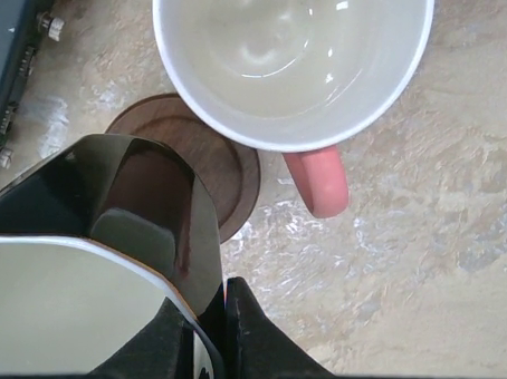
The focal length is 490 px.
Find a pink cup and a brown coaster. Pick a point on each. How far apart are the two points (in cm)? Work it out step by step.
Pink cup: at (292, 38), depth ≈ 23.0 cm
Brown coaster: at (160, 118), depth ≈ 25.1 cm
Difference across the image ≈ 7.3 cm
Depth difference = 25.1 - 23.0 = 2.1 cm
Total distance = √(difference across the image² + depth difference²) = √(7.3² + 2.1²) = 7.6 cm
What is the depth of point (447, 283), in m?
0.299
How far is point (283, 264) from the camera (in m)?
0.290
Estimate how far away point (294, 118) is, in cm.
17.5
